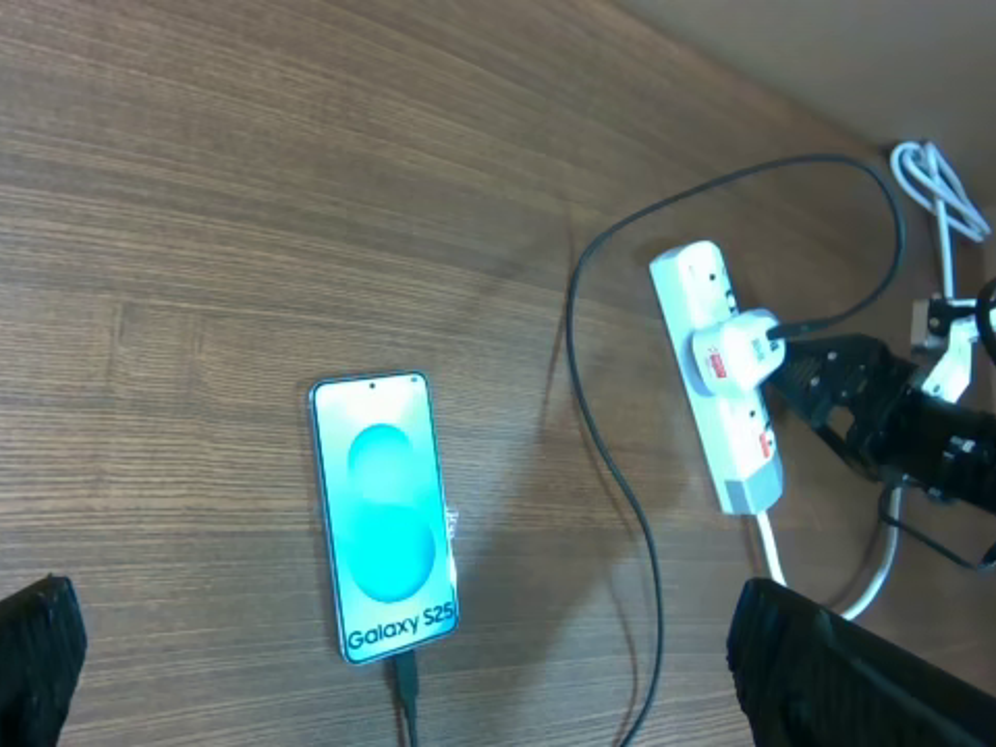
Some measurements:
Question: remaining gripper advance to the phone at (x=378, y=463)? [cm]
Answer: Approx. 23.3 centimetres.

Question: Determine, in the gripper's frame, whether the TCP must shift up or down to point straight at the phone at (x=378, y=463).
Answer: Down.

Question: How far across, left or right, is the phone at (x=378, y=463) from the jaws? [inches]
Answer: Left: 0.7 inches.

